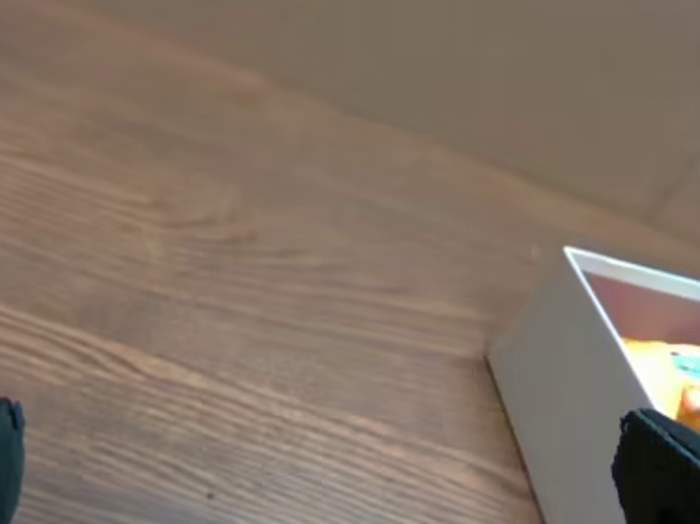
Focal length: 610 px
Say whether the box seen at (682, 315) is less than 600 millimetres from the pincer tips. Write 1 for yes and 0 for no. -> 1
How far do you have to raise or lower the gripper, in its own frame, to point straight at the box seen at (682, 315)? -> down by 148 millimetres
